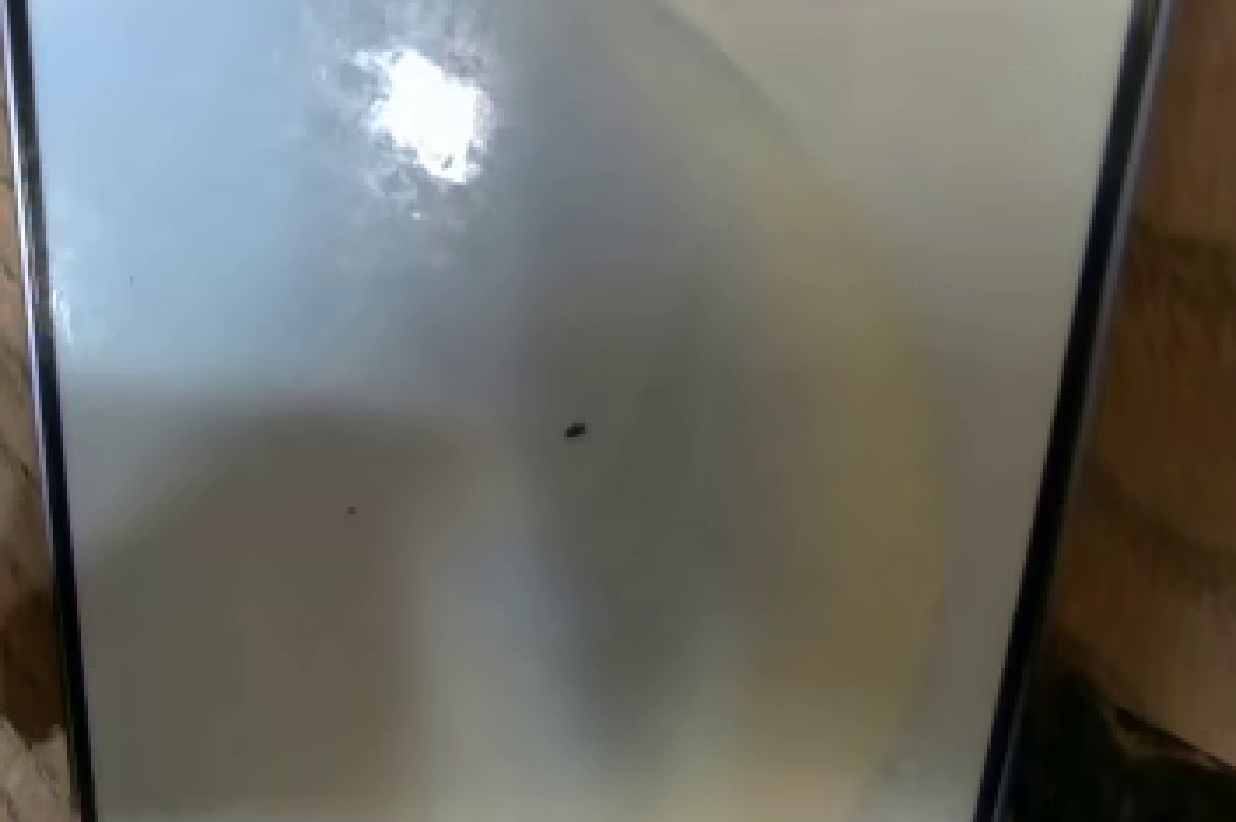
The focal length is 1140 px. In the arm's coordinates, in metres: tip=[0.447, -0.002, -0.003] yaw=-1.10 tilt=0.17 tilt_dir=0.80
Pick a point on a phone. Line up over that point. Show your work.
Phone: pixel (586, 43)
Where the gripper would land: (489, 749)
Error right in the image: about 0.007 m
Error up in the image: about 0.057 m
Image right, in the arm's axes = (cos(yaw), sin(yaw)) = (cos(-1.10), sin(-1.10)) = (0.454, -0.891)
Image up, in the arm's axes = (-sin(yaw), cos(yaw)) = (0.891, 0.454)
Move = error right * image right + error up * image up = 0.007 * (0.454, -0.891) + 0.057 * (0.891, 0.454) = (0.054, 0.020) m
Target = tip + move = (0.447, -0.002) + (0.054, 0.020) = (0.501, 0.018) m
Distance to move = sqrt(0.054^2 + 0.020^2) = 0.058 m
Lined up to begin with (within 0.02 m)? 0.058 >= 0.02, so no
